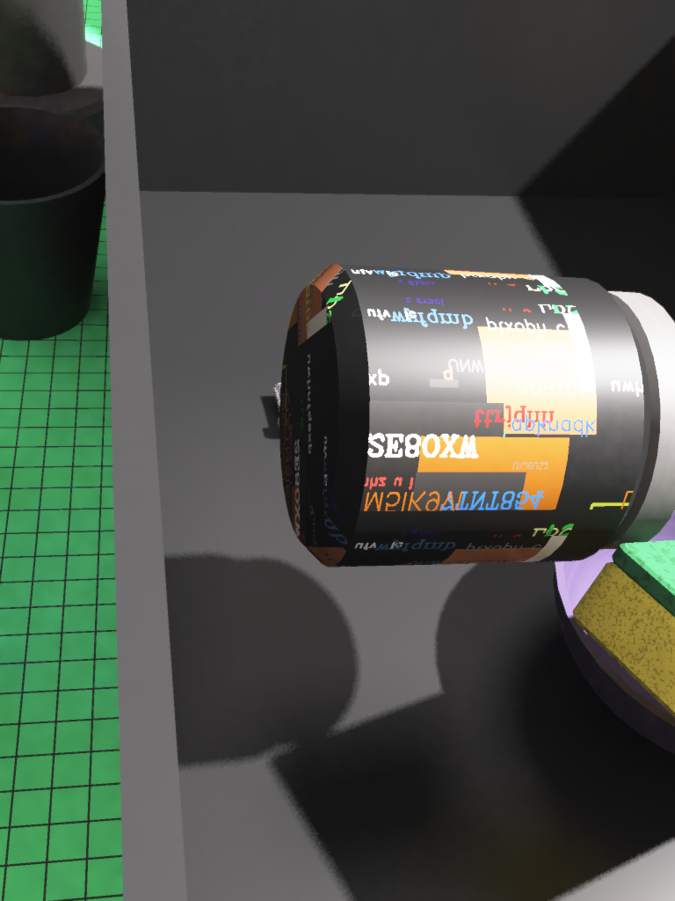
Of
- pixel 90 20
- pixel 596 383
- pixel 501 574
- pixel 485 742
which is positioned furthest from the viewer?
pixel 90 20

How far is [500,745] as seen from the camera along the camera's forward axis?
0.360 metres

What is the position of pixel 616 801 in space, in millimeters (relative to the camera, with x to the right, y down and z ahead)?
(98, 123, 350)

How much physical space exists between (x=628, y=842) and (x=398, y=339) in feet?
0.668

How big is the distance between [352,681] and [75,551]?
0.124 metres

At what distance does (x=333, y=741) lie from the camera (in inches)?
13.90

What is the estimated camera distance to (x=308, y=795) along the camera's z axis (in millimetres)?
338

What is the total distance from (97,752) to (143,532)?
0.779 feet

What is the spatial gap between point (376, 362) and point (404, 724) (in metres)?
0.169

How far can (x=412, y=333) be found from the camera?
0.249 meters

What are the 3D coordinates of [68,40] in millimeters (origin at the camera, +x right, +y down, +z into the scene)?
(-157, -239, 582)

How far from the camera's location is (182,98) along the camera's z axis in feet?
1.819

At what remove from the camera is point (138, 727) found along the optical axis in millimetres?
112

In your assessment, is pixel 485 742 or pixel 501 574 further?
pixel 501 574

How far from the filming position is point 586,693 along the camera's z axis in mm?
380

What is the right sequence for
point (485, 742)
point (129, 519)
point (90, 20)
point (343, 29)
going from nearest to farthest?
point (129, 519) < point (485, 742) < point (343, 29) < point (90, 20)

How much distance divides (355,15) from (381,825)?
1.357ft

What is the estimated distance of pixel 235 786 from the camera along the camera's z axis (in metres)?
0.337

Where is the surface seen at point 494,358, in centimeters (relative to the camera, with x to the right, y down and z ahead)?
(4.0, -2.3, 25.2)

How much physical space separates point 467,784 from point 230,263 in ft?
1.035

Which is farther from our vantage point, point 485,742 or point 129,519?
point 485,742

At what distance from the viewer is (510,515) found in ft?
0.856

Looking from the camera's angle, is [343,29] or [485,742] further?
[343,29]
